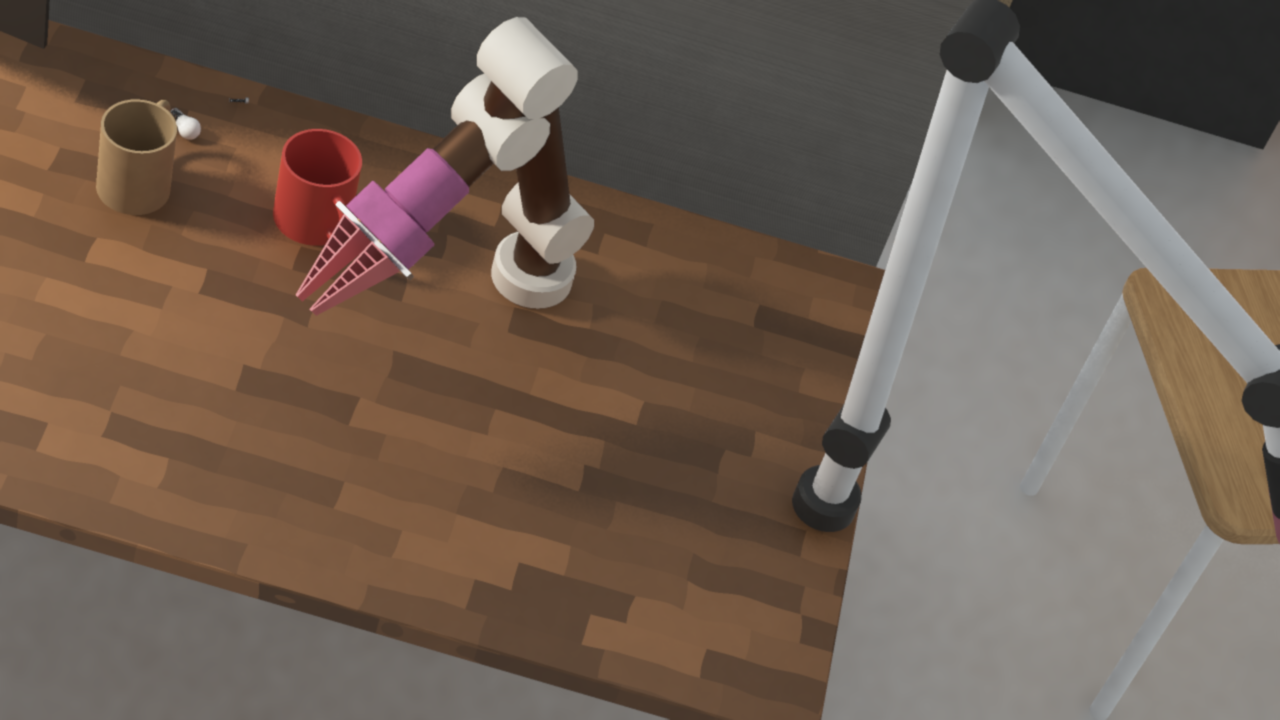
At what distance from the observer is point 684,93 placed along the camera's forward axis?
3.23 meters

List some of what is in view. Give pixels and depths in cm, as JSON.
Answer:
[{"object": "mug", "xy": [315, 184], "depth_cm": 276.5}]

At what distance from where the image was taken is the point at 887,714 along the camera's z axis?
3.46 metres

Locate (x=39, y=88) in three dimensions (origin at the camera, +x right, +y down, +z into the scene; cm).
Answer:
(-67.3, -30.4, 289.9)

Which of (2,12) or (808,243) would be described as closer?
(2,12)

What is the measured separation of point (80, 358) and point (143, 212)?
0.22 m

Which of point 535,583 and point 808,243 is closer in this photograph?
point 535,583

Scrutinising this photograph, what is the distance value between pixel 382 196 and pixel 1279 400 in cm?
89.4

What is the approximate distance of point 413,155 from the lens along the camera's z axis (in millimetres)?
2956

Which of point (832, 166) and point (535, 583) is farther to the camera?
point (832, 166)

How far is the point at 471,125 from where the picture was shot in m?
2.58

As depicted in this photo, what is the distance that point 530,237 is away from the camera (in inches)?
109.20

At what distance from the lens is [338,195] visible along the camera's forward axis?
2.78 metres

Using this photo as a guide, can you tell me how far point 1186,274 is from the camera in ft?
7.54

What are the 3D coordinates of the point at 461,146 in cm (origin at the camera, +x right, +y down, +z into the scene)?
(-17.8, -21.3, 257.9)

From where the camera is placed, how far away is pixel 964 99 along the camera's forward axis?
2.29 m

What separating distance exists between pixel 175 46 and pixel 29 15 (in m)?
0.58

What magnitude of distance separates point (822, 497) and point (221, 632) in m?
0.97
